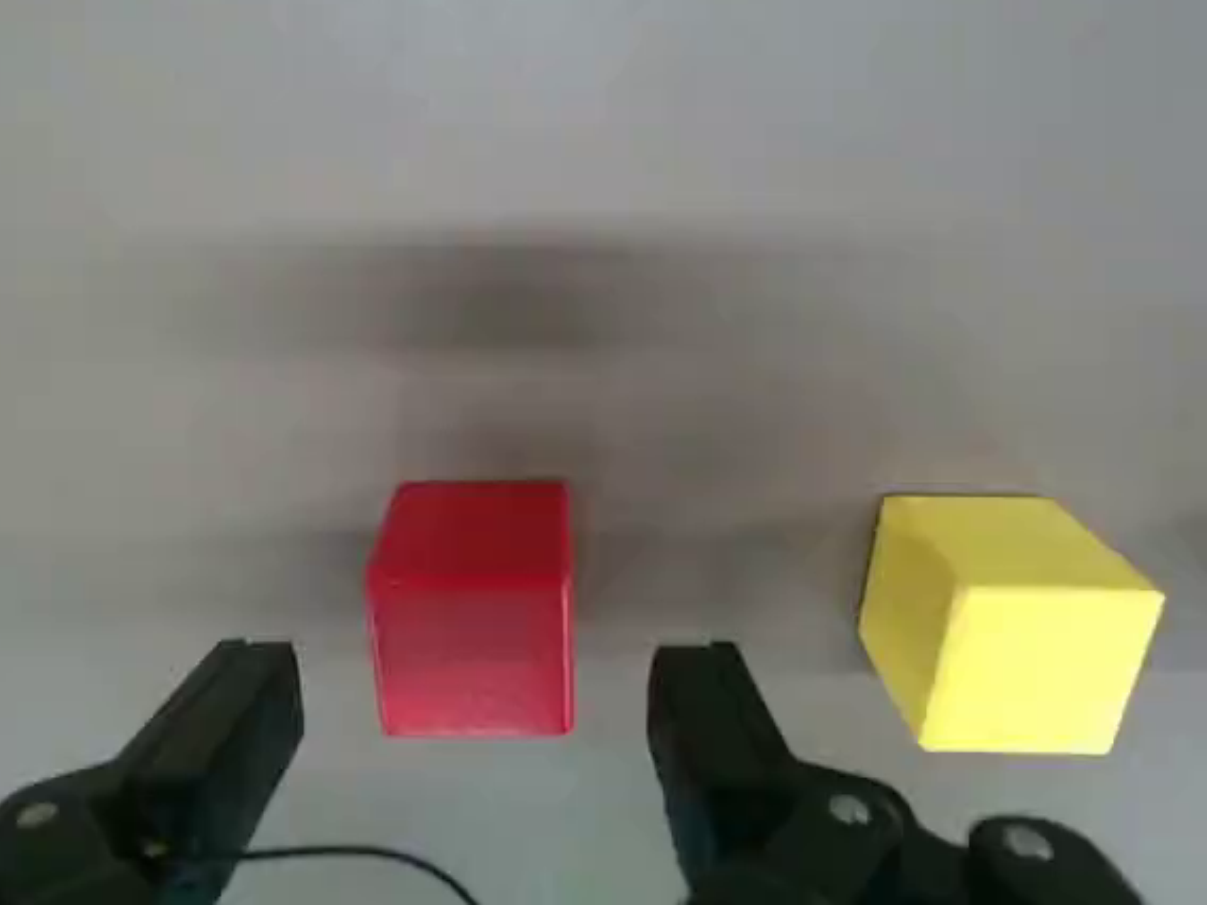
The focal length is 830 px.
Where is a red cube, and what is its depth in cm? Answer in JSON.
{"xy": [472, 602], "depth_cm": 18.5}
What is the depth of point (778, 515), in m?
0.235
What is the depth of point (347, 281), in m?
0.211
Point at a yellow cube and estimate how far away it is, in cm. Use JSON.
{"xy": [1004, 621], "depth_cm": 19.1}
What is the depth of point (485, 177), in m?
0.202
